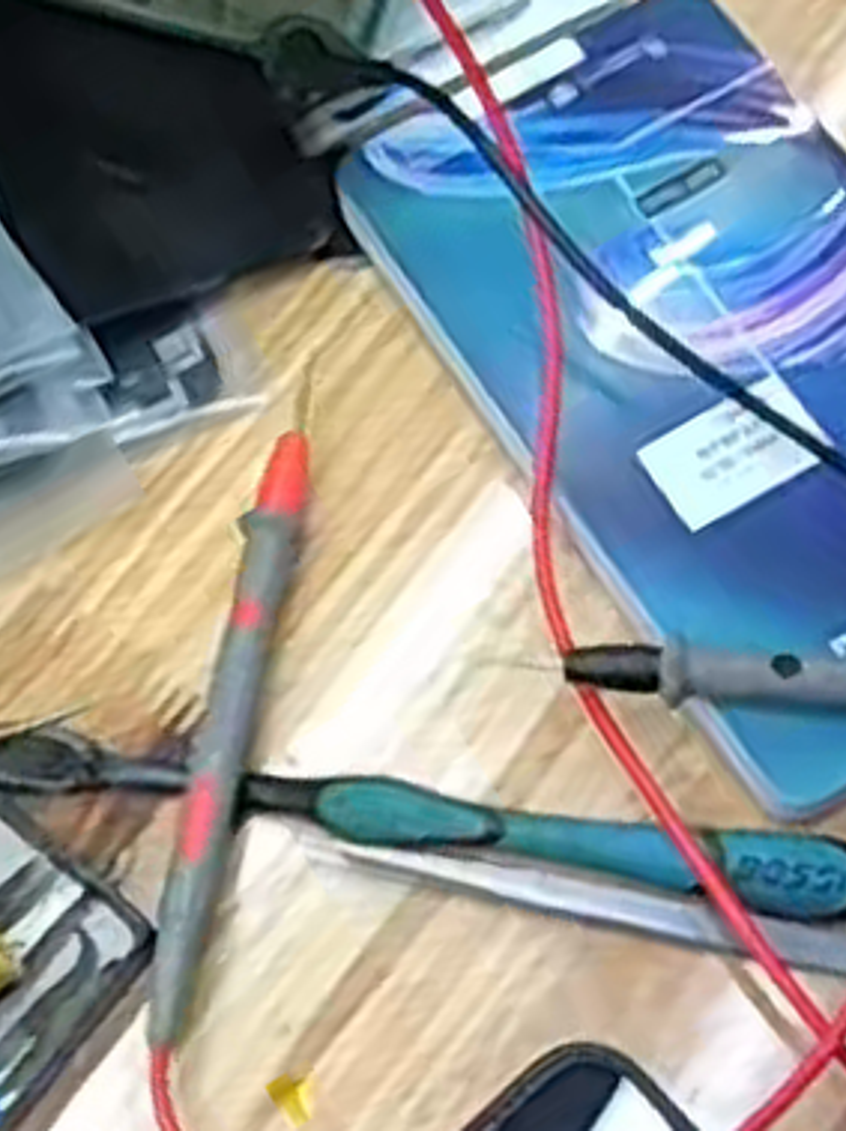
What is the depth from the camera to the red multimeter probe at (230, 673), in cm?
38.9
